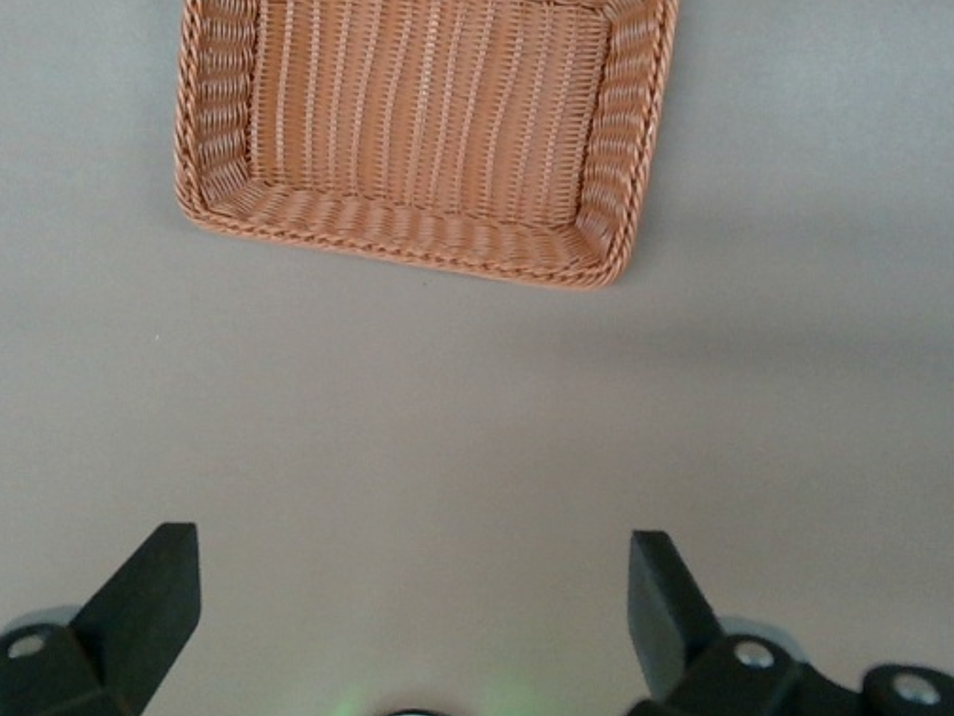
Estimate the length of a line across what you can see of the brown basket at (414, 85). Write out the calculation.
Actual size ≈ 34.5 cm
Edges: (182, 47), (656, 125)
Size in pixels = √((656 − 182)² + (125 − 47)²) = 480 px
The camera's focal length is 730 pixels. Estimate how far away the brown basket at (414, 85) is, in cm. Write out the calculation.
Depth = focal length × actual size / size in pixels = 730 × 34.5 / 480 = 52.5 cm
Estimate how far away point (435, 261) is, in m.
0.556
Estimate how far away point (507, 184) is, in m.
0.594
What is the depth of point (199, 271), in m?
0.615
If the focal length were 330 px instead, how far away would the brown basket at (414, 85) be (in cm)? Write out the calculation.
Depth = focal length × actual size / size in pixels = 330 × 34.5 / 480 = 23.7 cm
